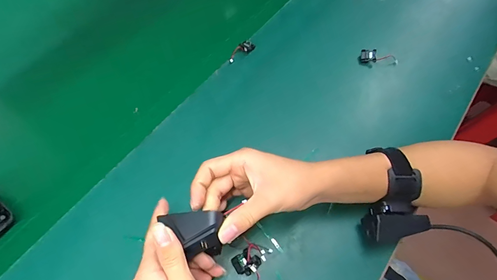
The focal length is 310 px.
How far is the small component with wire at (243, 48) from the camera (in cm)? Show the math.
Edges: (228, 60), (255, 45)
Actual size ≈ 5.2 cm
Size in the image = √((255 − 228)² + (60 − 45)²) = 31 px
Depth = focal length × actual size ÷ size in the image = 310 × 5.2 ÷ 31 = 52.0 cm
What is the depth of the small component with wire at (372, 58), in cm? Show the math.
Edges: (358, 59), (395, 57)
Actual size ≈ 6.4 cm
Size in the image = √((395 − 358)² + (59 − 57)²) = 37 px
Depth = focal length × actual size ÷ size in the image = 310 × 6.4 ÷ 37 = 53.6 cm
